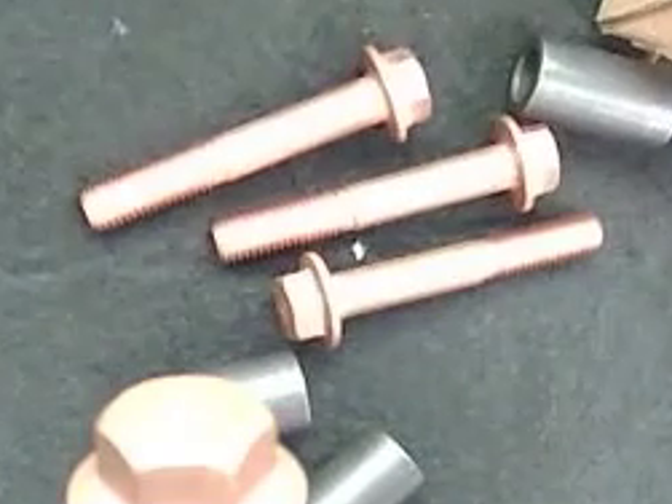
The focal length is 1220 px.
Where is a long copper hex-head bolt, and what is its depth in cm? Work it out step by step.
Pixel: (386, 97)
Edges: (117, 227), (423, 74)
Size in the image = sqrt((423 - 117)^2 + (227 - 74)^2) = 342 px
True size ≈ 6.8 cm
Depth = focal length * true size / size in the image = 1220 * 6.8 / 342 = 24.3 cm
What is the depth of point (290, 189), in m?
0.247
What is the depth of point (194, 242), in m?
0.245
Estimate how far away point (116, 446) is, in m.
0.116
